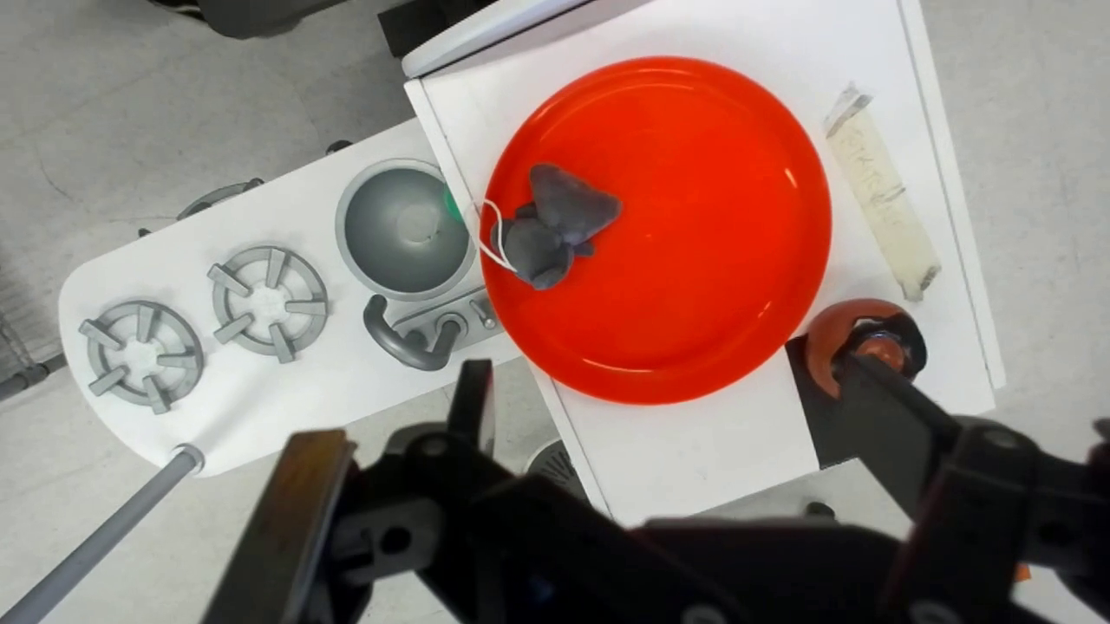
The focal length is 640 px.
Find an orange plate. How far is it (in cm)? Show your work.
Pixel: (672, 310)
Opposite edges: (644, 403), (671, 57)
Span in the image = sqrt((671 - 644)**2 + (403 - 57)**2) = 347 px
Real span ~ 18.1 cm
Distance from the camera = focal length * real span / span in the image = 640 * 18.1 / 347 = 33.4 cm
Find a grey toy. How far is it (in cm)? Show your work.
Pixel: (552, 226)
Opposite edges: (519, 278), (582, 181)
Span in the image = sqrt((582 - 519)**2 + (278 - 181)**2) = 116 px
Real span ~ 5.8 cm
Distance from the camera = focal length * real span / span in the image = 640 * 5.8 / 116 = 32.0 cm
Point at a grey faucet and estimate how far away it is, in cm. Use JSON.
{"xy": [406, 347], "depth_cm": 59.7}
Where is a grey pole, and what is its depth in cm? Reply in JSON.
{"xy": [48, 592], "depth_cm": 57.6}
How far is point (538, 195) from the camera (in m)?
0.324
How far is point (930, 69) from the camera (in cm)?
31.9
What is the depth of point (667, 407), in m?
0.379
